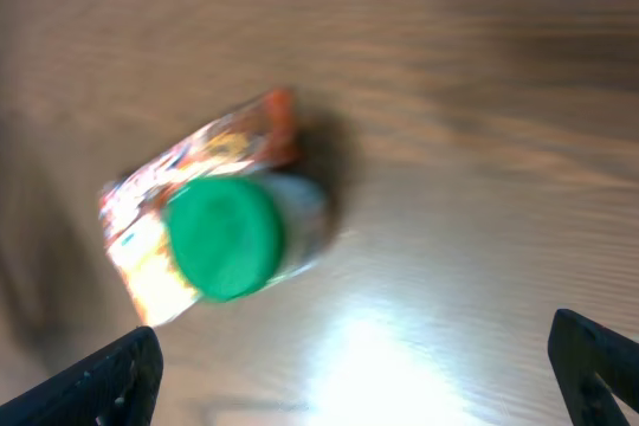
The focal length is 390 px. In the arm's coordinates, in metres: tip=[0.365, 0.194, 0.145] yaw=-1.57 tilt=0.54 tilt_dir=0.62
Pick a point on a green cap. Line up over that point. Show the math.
Green cap: pixel (226, 232)
Spot straight below the gripper: (427, 268)
Gap right in the image ~ -0.088 m
Gap up in the image ~ 0.024 m
Image right, in the arm's axes = (cos(yaw), sin(yaw)) = (cos(-1.57), sin(-1.57)) = (0.001, -1.000)
Image up, in the arm's axes = (-sin(yaw), cos(yaw)) = (1.000, 0.001)
Move = gap right * image right + gap up * image up = -0.088 * (0.001, -1.000) + 0.024 * (1.000, 0.001) = (0.024, 0.088) m
Target = tip + move = (0.365, 0.194) + (0.024, 0.088) = (0.389, 0.282) m
Distance to move = sqrt(0.024**2 + 0.088**2) = 0.091 m
Lined up already (within 0.02 m)? 0.091 >= 0.02, so no
